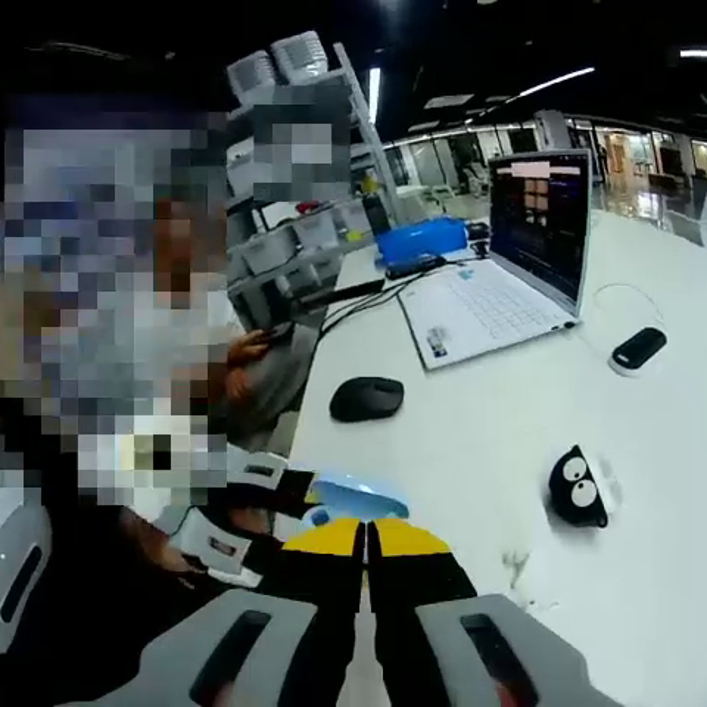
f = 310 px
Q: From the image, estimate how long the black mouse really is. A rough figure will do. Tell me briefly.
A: My estimate is 0.09 m.
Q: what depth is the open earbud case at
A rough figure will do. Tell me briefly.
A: About 0.13 m from the camera.
